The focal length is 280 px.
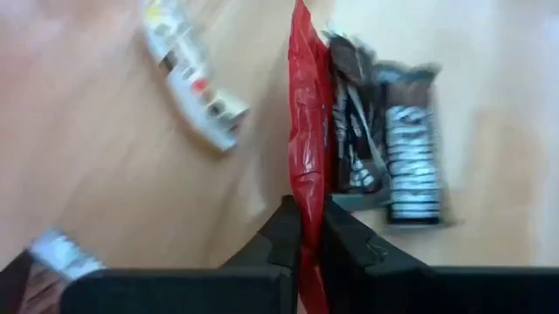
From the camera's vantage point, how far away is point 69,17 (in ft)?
0.421

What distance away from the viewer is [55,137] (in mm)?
115

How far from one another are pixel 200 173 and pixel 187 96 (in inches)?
1.29

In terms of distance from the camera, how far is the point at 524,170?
0.504ft

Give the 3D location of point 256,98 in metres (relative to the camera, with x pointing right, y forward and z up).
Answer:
(-0.012, 0.135, 0.030)

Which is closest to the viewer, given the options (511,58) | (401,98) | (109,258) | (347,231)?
(347,231)

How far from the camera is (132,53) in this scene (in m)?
0.130

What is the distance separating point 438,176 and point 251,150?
8.5cm

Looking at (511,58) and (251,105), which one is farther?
(511,58)

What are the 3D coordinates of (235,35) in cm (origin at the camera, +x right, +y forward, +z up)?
(-2.3, 14.2, 6.3)

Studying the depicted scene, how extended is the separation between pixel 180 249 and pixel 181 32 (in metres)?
0.096

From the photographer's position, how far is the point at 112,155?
0.117m

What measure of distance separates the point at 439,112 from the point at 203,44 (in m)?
0.128

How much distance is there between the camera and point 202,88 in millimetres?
121

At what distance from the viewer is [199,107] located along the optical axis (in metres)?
0.117

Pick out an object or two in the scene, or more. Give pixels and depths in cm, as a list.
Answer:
- red candy [305,131]: 9.5 cm

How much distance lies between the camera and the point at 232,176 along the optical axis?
12.4cm

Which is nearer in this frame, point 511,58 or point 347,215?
point 347,215
